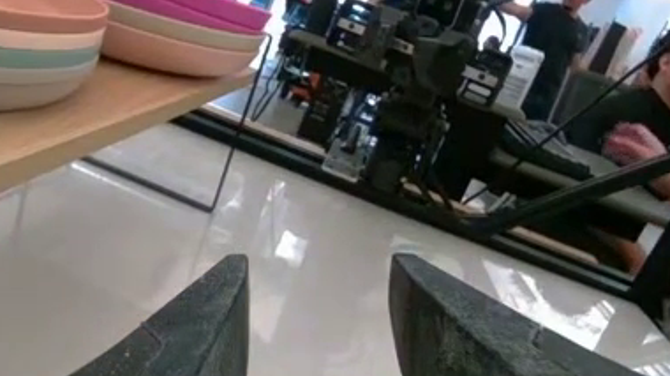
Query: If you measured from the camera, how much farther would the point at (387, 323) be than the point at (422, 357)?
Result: 406mm
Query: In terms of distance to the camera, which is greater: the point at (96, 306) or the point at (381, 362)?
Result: the point at (381, 362)
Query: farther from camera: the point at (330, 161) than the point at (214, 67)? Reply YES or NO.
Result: YES
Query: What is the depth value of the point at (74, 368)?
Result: 307mm
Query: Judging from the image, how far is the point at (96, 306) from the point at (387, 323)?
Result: 243mm
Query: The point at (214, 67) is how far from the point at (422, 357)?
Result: 309mm
